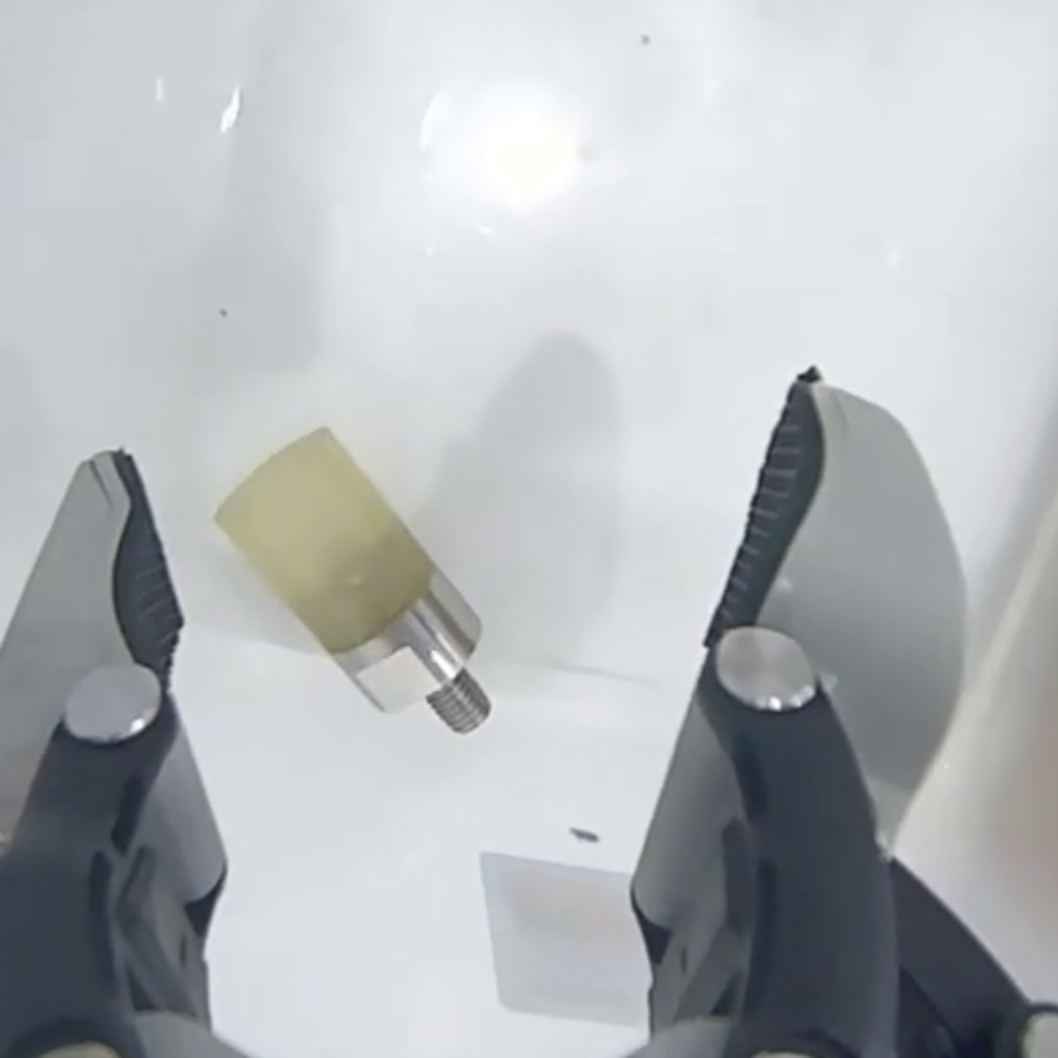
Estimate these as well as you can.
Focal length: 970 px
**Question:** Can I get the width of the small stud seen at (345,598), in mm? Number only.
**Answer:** 26

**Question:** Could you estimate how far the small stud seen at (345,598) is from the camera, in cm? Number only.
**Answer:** 18.0

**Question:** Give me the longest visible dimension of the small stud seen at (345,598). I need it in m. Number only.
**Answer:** 0.068

